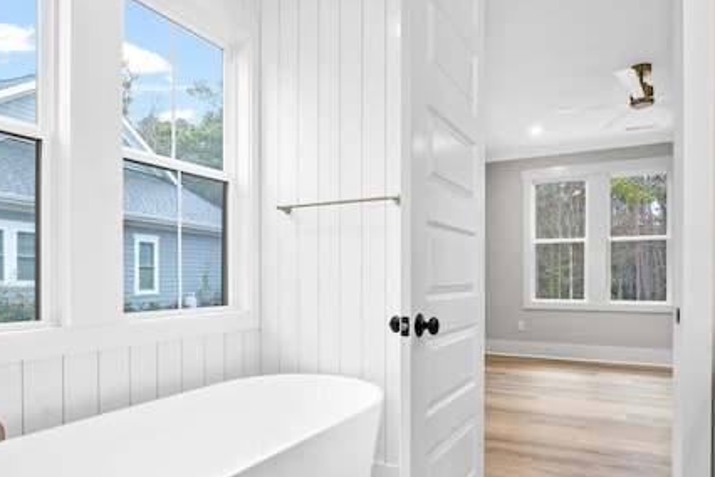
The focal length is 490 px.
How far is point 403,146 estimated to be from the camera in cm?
136

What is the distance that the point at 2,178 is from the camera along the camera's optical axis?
1836mm

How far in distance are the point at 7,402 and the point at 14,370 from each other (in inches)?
4.2

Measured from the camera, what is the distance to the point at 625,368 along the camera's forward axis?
511cm

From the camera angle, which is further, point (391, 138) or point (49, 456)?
point (391, 138)

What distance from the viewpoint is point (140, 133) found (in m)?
2.34

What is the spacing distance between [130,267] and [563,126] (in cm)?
464

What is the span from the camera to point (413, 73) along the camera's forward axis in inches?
54.0

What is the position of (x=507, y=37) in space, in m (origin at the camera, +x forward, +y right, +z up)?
(3.44, 1.05, 1.38)

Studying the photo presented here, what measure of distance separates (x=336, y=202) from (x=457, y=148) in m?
0.86

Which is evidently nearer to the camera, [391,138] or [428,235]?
[428,235]

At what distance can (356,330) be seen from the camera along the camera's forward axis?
7.91 ft

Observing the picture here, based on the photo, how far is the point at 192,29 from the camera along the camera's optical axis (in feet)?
8.43

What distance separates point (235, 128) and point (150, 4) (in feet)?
2.20

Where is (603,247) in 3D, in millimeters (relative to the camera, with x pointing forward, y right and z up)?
(5651, 2935, -116)

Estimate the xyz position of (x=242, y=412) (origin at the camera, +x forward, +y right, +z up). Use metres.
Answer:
(2.16, -0.51, -0.78)

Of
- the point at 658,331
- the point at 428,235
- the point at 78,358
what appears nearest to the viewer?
the point at 428,235

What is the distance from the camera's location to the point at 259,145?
278 centimetres

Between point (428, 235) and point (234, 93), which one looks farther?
point (234, 93)

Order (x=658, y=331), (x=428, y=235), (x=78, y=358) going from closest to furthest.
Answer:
(x=428, y=235) → (x=78, y=358) → (x=658, y=331)

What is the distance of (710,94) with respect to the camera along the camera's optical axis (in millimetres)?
1650

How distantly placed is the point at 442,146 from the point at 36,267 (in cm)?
156

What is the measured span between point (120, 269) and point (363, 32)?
1.57 metres
